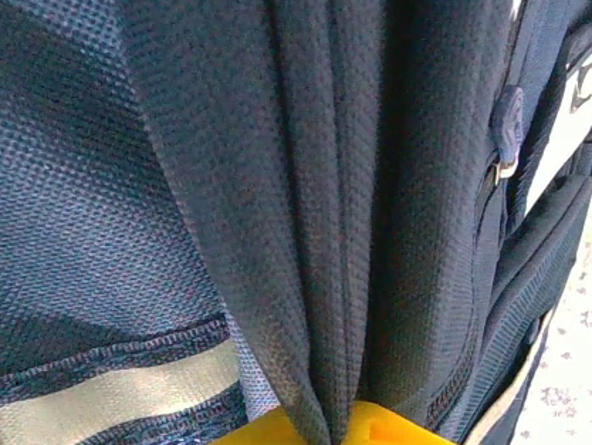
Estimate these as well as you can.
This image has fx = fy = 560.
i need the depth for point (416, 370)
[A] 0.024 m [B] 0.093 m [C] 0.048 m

[B]

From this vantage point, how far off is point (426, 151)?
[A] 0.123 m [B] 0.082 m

[B]

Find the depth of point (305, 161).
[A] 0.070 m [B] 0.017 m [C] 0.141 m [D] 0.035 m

[A]

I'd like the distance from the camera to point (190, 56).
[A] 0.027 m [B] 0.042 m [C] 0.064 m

[C]

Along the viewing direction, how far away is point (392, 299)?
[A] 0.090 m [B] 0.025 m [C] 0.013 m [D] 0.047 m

[A]

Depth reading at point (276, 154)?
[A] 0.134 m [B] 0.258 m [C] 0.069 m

[C]

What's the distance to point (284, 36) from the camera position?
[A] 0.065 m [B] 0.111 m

[A]

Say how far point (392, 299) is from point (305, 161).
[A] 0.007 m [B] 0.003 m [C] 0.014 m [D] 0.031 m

[D]

